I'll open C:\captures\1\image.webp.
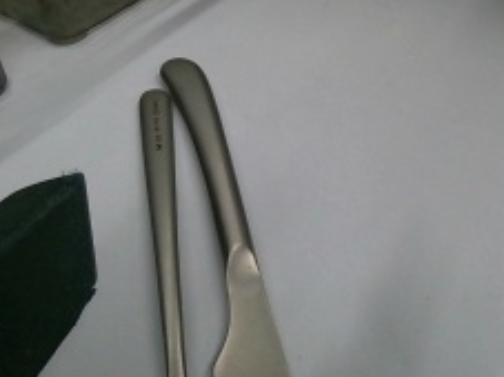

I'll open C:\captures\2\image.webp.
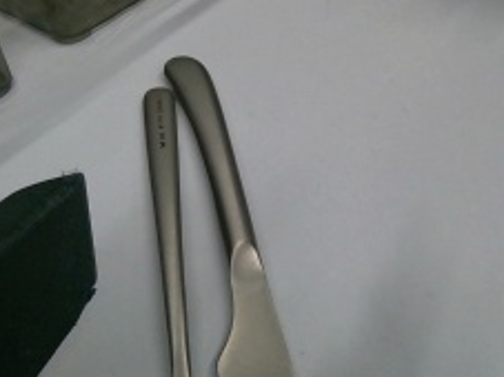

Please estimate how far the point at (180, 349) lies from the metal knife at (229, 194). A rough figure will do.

About 6 centimetres apart.

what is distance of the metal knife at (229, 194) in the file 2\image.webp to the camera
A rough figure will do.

That's 18 centimetres.

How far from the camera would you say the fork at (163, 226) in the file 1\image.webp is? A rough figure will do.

About 16 centimetres.

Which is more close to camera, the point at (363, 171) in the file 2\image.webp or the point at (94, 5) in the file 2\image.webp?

The point at (363, 171) in the file 2\image.webp, it seems.

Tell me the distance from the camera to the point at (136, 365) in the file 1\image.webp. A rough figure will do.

The camera is 14 centimetres from the point at (136, 365) in the file 1\image.webp.

